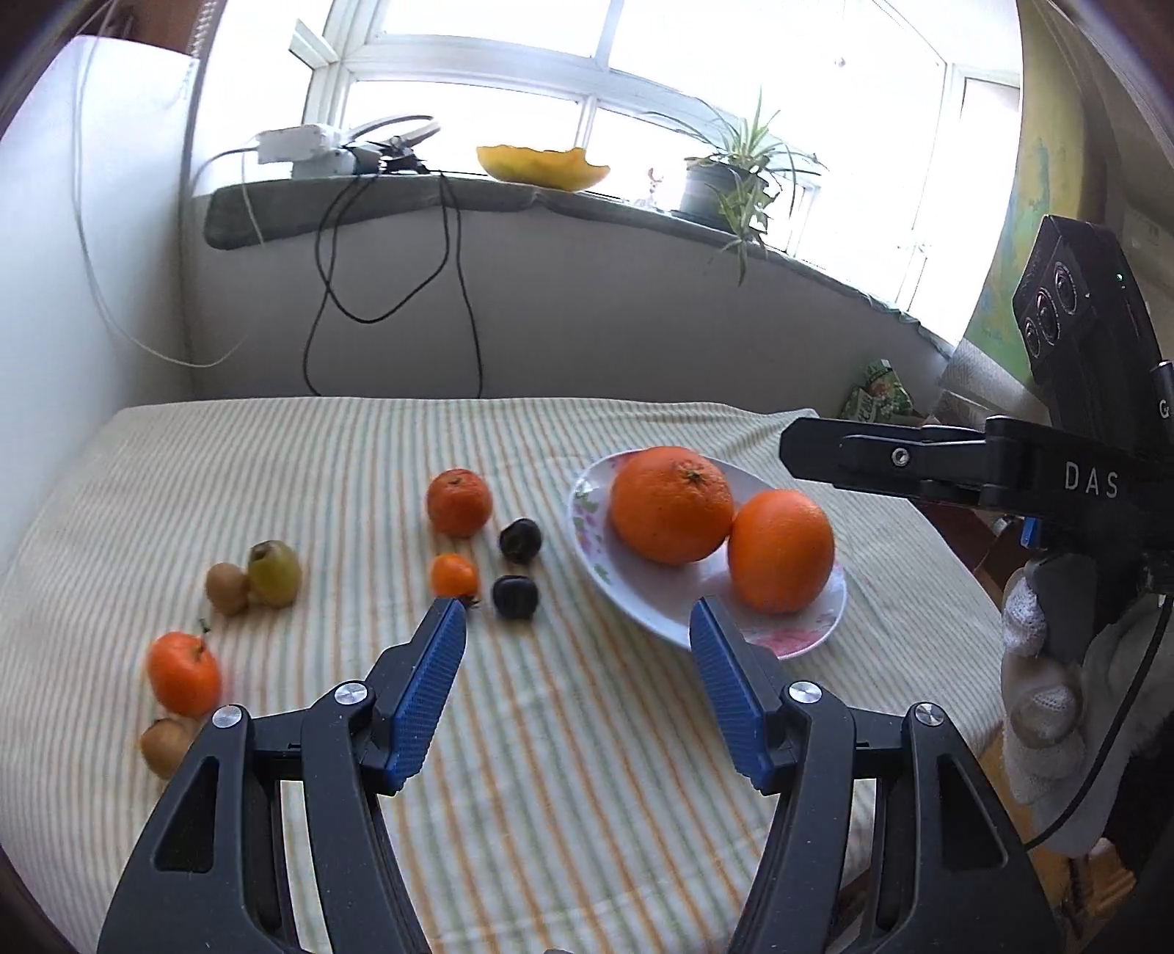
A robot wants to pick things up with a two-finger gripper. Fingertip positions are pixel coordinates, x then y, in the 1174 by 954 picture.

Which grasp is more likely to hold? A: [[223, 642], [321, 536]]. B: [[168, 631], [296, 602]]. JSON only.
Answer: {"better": "A", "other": "slips"}

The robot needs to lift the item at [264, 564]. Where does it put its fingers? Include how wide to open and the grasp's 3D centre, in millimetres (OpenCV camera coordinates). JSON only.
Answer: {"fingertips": [[192, 592], [316, 556]], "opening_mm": 77, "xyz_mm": [-170, 45, 187]}

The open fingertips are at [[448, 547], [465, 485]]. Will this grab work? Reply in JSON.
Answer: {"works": true}

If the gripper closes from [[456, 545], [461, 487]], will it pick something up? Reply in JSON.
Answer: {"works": true}

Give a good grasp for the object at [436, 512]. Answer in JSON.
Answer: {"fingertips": [[417, 505], [503, 517]]}

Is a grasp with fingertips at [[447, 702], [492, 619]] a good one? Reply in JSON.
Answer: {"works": false, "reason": "misses"}

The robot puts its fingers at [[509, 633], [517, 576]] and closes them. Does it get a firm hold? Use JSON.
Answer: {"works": true}

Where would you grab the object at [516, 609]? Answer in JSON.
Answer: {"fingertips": [[507, 636], [517, 573]]}

